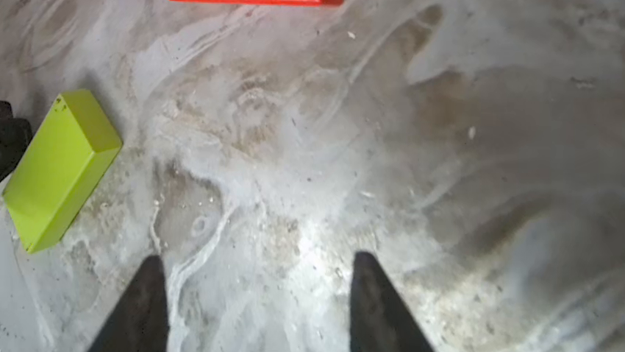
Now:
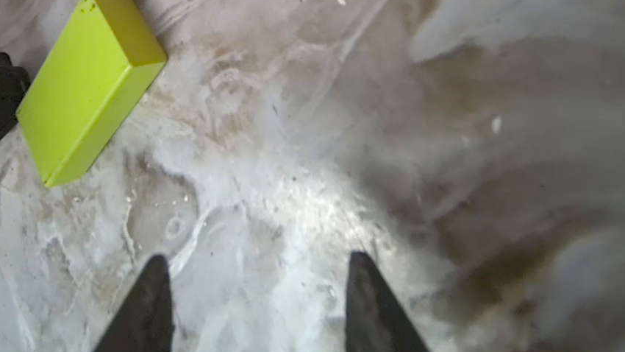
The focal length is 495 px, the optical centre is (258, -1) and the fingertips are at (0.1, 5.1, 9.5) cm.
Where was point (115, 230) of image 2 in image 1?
[142, 231]
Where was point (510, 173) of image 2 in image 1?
[481, 170]
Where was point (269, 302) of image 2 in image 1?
[284, 286]
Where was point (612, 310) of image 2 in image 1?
[555, 272]
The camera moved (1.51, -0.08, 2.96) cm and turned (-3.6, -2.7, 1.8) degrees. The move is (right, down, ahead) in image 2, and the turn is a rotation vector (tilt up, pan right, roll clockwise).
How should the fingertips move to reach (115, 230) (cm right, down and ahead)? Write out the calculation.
Same point in image 1: (142, 231)
Lens distortion: small
With the camera's turn undone = (142, 231) rotated by (3.6, 2.7, -1.8) degrees = (176, 195)
Disparity in x = 176 - 115 = 61 px
Pixels from centre = 176 - 258 = -82 px
Depth = (focal length * move right - pixels from centre * move ahead) / disparity = (495 * 1.51 - (-82) * 2.96) / 61 = (747.45 - (-242.72)) / 61 = 990.17 / 61 = 16.2 cm
Right of the camera: about -4.7 cm
Down from the camera: about 7.1 cm
From the fingertips = (right, down, depth) - fingertips = (-4.7, 7.1, 16.2) - (0.1, 5.1, 9.5) = (-4.8, 2.0, 6.7) cm
Is that point where the fingertips would close? no
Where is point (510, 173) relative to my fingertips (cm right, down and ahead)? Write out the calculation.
Same point in image 1: (481, 170)
Lens distortion: small, but non-square pixels can throw off triangulation
Estimated depth: about 9.6 cm
Right of the camera: about 4.9 cm
Down from the camera: about 3.1 cm
From the fingertips = (right, down, depth) - fingertips = (4.9, 3.1, 9.6) - (0.1, 5.1, 9.5) = (4.8, -2.0, 0.1) cm
Is that point where the fingertips would close? maybe
